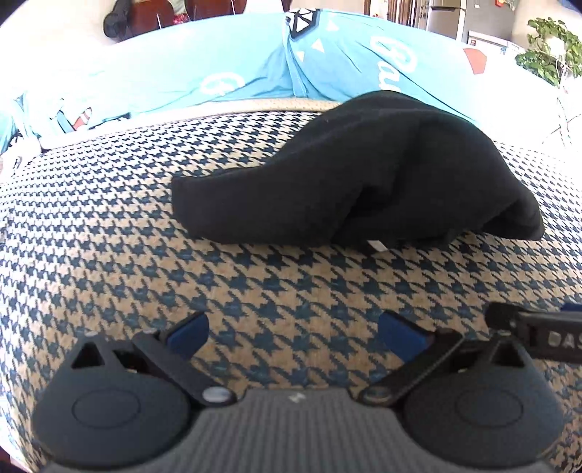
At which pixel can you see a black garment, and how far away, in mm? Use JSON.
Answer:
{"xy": [363, 181], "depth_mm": 148}

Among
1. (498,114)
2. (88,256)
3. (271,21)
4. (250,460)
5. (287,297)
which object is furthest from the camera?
(498,114)

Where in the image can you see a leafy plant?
[549,51]

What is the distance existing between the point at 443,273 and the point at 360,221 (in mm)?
90

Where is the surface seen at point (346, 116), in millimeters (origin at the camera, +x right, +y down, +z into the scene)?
(35, -94, 171)

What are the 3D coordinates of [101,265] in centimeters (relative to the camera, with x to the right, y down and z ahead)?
(-17.8, 1.3, 20.0)

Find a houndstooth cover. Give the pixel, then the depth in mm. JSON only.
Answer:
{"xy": [108, 225], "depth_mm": 234}

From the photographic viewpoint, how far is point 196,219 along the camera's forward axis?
0.210 metres

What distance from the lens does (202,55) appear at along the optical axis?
1.158ft

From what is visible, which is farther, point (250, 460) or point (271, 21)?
point (271, 21)

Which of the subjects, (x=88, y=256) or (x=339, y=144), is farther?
(x=88, y=256)

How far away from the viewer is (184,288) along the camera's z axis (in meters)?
0.189

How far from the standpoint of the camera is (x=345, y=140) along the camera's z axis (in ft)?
0.505

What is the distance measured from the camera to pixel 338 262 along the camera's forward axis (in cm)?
20.3

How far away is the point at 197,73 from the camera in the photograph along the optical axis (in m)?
0.369

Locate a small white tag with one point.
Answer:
(377,245)

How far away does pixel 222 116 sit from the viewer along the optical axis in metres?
0.379

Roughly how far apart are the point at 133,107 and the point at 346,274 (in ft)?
1.622

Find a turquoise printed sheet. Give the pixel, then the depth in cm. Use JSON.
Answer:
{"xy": [181, 73], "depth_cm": 36.7}

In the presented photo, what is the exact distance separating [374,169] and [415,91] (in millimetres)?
365

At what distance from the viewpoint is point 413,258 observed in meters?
0.207

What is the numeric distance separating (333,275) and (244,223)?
0.240 ft
